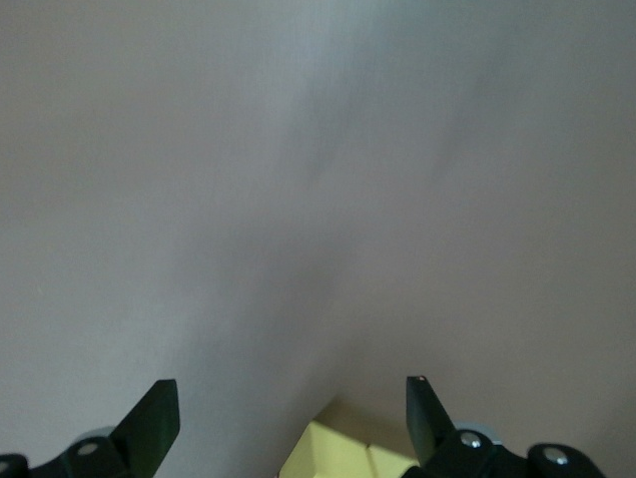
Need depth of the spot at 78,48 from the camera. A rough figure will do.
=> 28 cm
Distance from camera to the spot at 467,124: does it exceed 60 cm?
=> No
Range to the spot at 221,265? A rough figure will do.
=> 32 cm
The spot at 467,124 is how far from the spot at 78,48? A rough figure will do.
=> 30 cm
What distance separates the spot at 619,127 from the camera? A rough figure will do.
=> 32 cm
